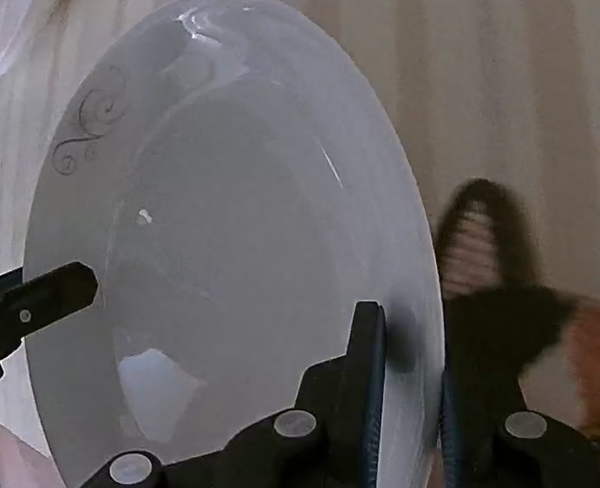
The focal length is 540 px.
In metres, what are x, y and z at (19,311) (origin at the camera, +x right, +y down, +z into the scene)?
(-0.103, 0.026, 0.175)

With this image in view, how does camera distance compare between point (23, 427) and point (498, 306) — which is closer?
point (498, 306)

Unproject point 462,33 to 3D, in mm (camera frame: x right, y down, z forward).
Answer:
(48, -64, 149)

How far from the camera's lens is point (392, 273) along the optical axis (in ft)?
0.412

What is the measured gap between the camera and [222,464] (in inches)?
2.96

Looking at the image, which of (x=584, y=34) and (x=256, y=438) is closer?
(x=256, y=438)

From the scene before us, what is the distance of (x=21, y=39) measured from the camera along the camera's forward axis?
0.326m

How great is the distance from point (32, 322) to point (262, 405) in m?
0.093

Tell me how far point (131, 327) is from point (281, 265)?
8.9 centimetres

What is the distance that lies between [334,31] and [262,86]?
0.126 ft

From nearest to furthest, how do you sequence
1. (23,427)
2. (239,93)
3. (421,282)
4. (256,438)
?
(256,438) → (421,282) → (239,93) → (23,427)

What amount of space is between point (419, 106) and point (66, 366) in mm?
178

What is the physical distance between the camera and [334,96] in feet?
0.441

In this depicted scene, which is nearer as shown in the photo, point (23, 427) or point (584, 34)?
point (584, 34)

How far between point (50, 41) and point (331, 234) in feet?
0.965

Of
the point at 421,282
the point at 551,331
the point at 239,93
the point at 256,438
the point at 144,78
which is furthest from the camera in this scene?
the point at 144,78

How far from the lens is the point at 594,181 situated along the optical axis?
0.410 feet

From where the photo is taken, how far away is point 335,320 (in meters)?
0.148

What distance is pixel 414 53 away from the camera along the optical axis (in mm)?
159

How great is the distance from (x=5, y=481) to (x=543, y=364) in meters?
0.422

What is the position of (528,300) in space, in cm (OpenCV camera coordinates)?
(6.1, 1.6, 13.5)

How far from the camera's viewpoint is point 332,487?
7.4cm

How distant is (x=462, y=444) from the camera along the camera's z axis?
7.7cm
